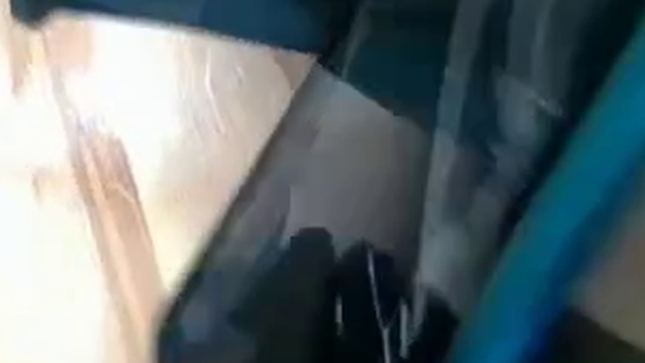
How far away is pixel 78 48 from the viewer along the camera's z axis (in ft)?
0.730

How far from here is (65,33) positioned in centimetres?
23.0

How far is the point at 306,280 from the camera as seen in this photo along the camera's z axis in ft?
0.273

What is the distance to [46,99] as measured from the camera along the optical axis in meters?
0.232

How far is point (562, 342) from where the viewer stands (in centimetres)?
7.0

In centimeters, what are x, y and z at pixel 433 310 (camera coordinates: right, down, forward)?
(1.5, 1.7, 9.5)

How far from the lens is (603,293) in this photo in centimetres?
10.2

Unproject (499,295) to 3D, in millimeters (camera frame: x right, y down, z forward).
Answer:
(20, 13, 80)

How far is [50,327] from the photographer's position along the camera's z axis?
207 millimetres

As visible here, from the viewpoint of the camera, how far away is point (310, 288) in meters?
0.081

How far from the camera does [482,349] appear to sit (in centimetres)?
7.7
